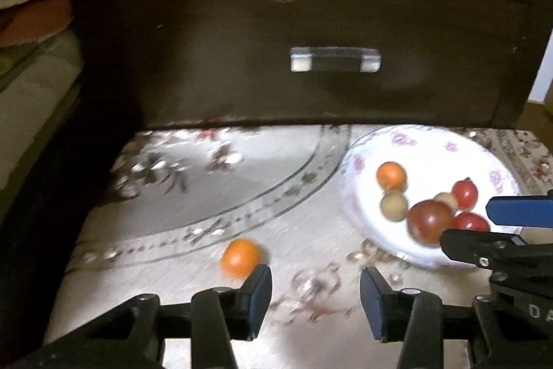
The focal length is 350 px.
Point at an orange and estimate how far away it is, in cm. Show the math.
Pixel: (242, 255)
Edge pixels: (226, 273), (253, 242)
Size in the image = sqrt((253 - 226)**2 + (273 - 242)**2) = 41 px
Actual size ~ 3.2 cm
Depth = focal length * actual size / size in the image = 350 * 3.2 / 41 = 27.3 cm
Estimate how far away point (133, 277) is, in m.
0.26
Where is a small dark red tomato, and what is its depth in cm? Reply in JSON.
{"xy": [464, 190], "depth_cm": 30.5}
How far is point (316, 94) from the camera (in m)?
0.38
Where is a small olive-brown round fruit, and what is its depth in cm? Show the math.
Pixel: (394, 205)
Edge pixels: (391, 191), (396, 221)
Size in the image = sqrt((396 - 391)**2 + (221 - 191)**2) = 30 px
Actual size ~ 2.7 cm
Depth = focal length * actual size / size in the image = 350 * 2.7 / 30 = 31.5 cm
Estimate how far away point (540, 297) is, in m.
0.12
